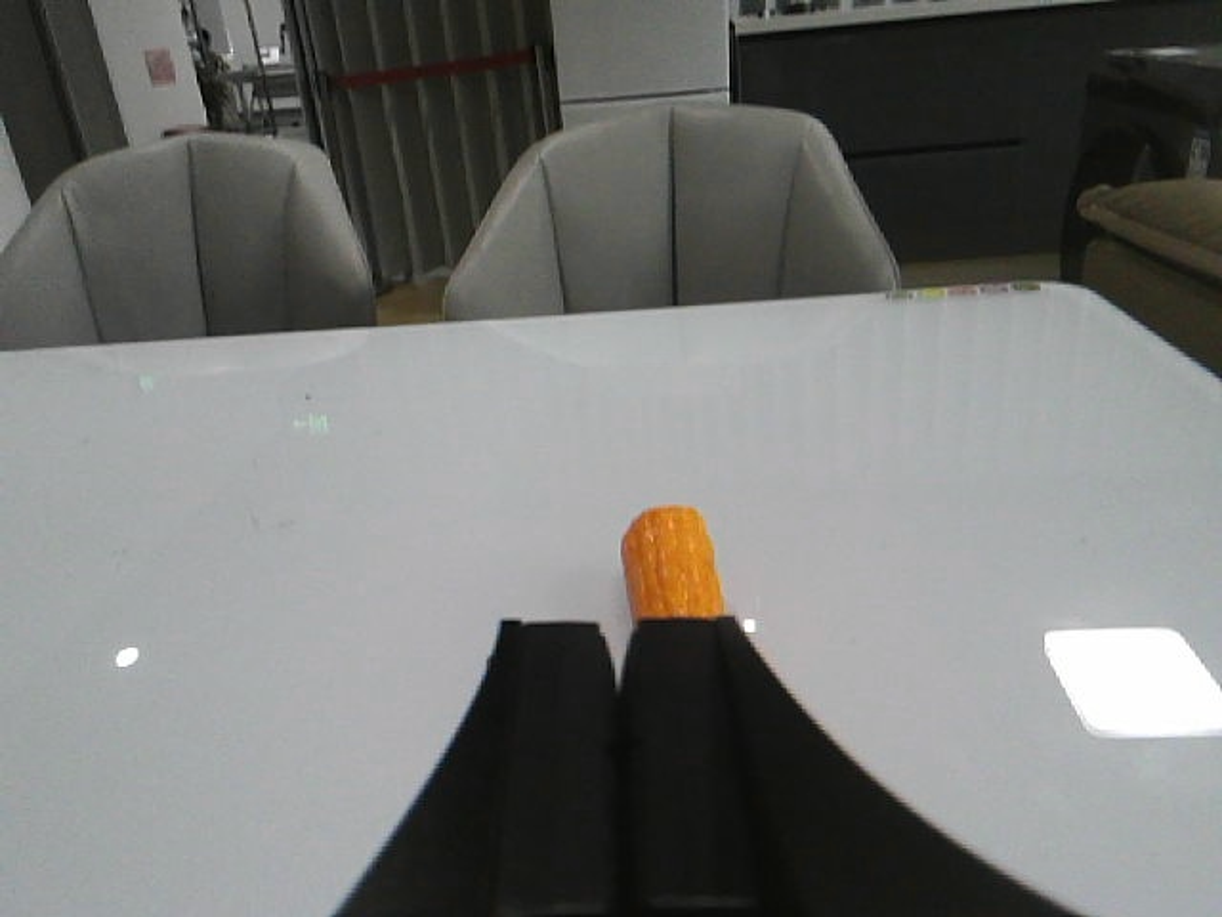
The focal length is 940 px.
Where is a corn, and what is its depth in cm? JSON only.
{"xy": [673, 581], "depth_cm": 40.5}
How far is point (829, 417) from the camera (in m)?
0.65
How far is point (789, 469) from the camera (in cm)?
58.5
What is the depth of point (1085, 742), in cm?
35.8
